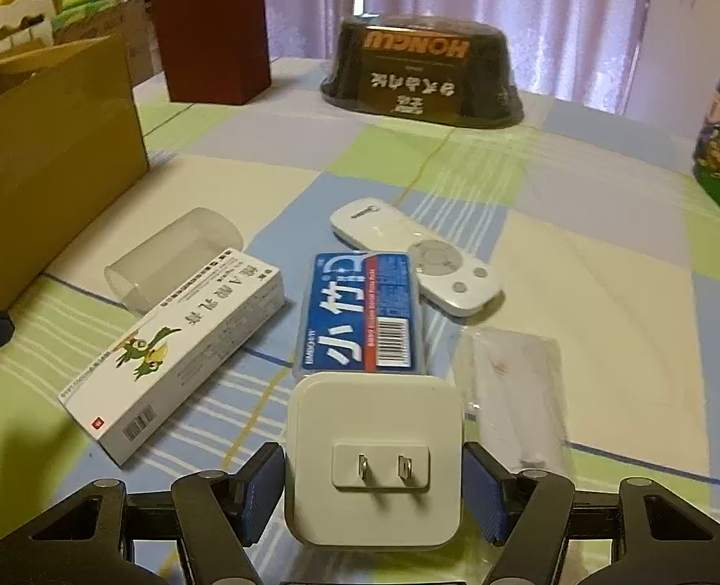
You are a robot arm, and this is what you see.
Is the distance from the camera to the round tablecloth located at (661, 312) smaller than the distance from the camera to the spot at (234, 162)?
yep
Is the white plug adapter located at (374, 459) further back in the scene than the spot at (260, 410)?
nope
What's the z-distance of the spot at (118, 415) from the camera? Answer in a sentence.
It's roughly 179 mm from the lens.
Tell me if the spot at (109, 463) is beyond 300 mm from the camera.
nope
Depth estimate for the spot at (536, 507), please. Tell me briefly.
About 78 mm.
Pick the farther one: the spot at (156, 317) or the spot at (675, 528). Answer in a sentence.
The spot at (156, 317) lies farther out.
